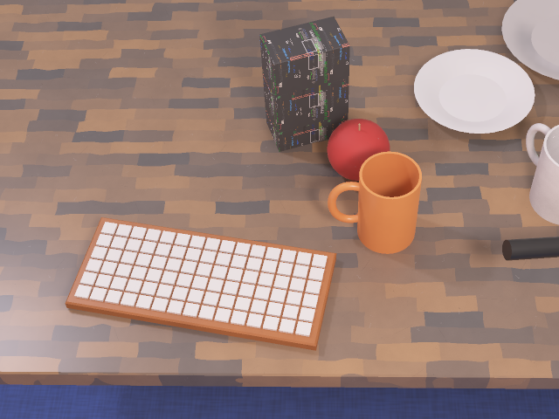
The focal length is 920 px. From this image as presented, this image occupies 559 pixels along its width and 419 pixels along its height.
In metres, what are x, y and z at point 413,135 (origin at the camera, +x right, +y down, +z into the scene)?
(0.181, -0.099, 1.234)

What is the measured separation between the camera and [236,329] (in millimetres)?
1044

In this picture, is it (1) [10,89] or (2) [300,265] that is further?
(1) [10,89]

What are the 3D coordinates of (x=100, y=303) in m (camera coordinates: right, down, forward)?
(-0.211, 0.110, 1.074)

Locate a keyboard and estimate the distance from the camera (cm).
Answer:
(205, 283), 108.1 cm

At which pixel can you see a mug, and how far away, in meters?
(380, 213), 1.057 meters

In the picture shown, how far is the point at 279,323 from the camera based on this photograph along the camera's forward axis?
3.435ft

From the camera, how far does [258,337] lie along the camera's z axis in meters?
1.04

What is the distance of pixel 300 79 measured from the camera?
1133 mm

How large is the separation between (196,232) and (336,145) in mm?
207

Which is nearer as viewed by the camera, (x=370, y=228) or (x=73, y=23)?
(x=370, y=228)

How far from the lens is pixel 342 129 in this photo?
115.2 centimetres

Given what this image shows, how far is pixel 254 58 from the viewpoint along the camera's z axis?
1341mm

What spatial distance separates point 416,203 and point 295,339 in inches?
8.28

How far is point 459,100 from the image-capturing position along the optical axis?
1264 millimetres

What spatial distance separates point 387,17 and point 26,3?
565 millimetres

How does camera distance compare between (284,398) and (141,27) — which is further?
(284,398)

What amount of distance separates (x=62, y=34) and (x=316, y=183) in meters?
0.49

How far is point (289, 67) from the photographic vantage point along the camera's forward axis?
111.2cm
